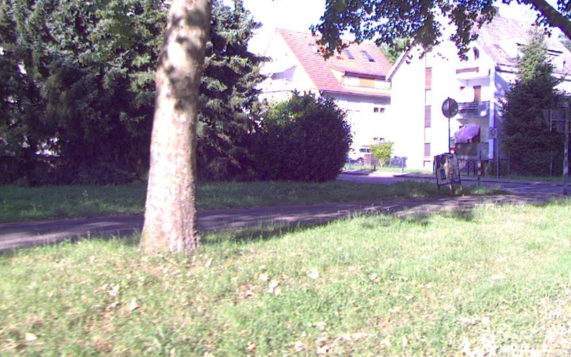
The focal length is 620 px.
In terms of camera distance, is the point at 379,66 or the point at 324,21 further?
the point at 379,66

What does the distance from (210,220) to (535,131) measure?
34045mm

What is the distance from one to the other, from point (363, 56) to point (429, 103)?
773 inches

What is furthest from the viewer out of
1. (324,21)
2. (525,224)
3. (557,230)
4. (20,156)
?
(20,156)

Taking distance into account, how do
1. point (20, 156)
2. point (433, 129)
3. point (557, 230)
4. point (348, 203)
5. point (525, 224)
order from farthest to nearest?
point (433, 129)
point (20, 156)
point (348, 203)
point (525, 224)
point (557, 230)

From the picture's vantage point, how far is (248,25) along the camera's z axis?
86.2 feet

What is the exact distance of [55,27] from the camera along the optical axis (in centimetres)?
2040

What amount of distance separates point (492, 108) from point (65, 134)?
31.0 meters

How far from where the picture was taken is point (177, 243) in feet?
21.6

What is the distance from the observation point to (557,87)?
39131 millimetres

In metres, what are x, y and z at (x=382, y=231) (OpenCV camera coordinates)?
(1.43, 0.75, 9.35)

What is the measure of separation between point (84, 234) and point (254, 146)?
55.5 ft

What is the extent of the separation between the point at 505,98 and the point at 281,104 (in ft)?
67.9

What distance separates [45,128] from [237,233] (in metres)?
14.2

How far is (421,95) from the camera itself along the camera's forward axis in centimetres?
4857

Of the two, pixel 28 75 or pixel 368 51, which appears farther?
pixel 368 51

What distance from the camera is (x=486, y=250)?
809 cm

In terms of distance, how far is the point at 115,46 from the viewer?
477 inches

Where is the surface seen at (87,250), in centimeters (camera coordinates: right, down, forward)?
(-220, 76, 683)

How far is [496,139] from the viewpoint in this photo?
43950 mm

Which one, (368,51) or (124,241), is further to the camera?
(368,51)

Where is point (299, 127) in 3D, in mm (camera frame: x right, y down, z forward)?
(576, -2053, 25897)

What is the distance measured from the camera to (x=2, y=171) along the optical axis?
1988 cm
